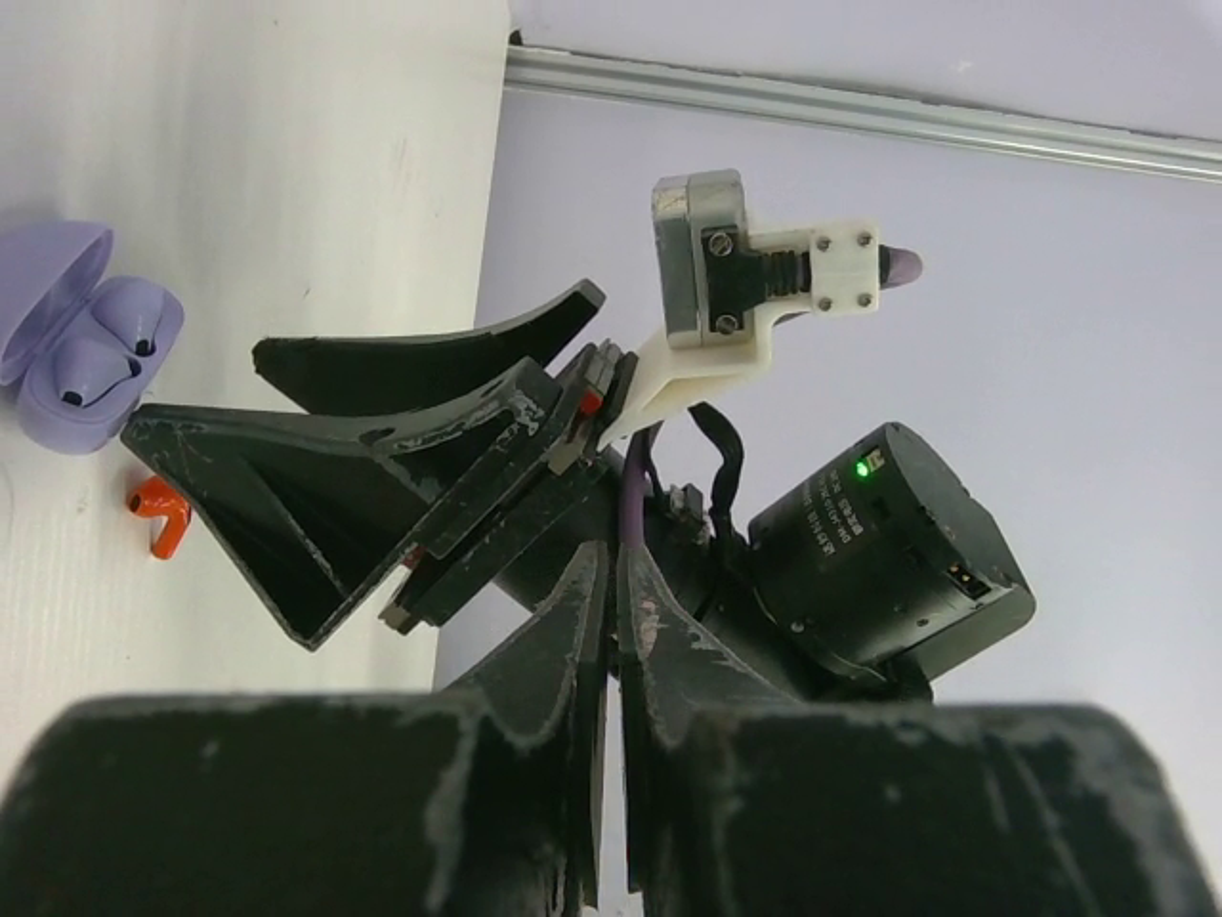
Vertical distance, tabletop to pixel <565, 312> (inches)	5.0
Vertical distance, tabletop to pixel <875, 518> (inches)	8.6
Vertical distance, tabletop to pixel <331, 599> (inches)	3.0
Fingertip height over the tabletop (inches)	5.9
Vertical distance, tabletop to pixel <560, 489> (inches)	5.3
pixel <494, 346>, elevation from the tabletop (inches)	4.1
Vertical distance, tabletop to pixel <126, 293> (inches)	0.9
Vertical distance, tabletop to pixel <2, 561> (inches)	0.0
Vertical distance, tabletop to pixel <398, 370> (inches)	2.8
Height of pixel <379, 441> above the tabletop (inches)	3.6
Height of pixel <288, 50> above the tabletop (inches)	0.0
